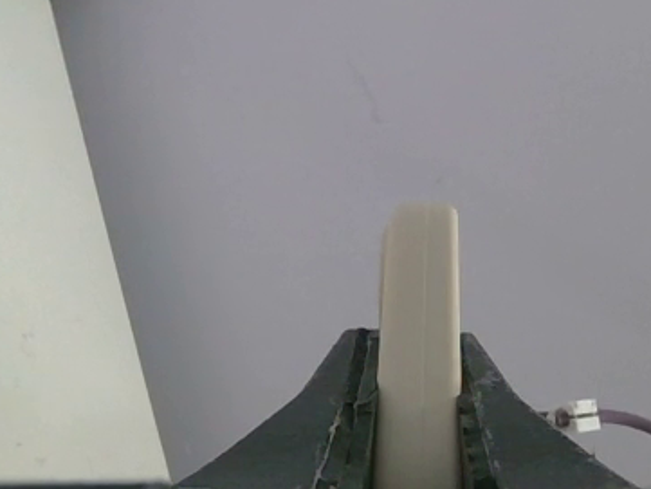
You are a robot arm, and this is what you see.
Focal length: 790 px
Which one is closer to the lens, point (368, 132) or point (55, 264), in this image?
Answer:
point (55, 264)
between point (172, 331) and point (73, 286) which is further from camera
Answer:
point (172, 331)
Guess how far point (89, 379) is from the lens. Answer in inches. Round it.
Answer:
about 27 in
Guess how far point (525, 38) is from the lens. Answer in inches. Round it.
Answer:
about 31 in
distance camera point (547, 8)
Answer in inches. Round it.
Answer:
about 31 in
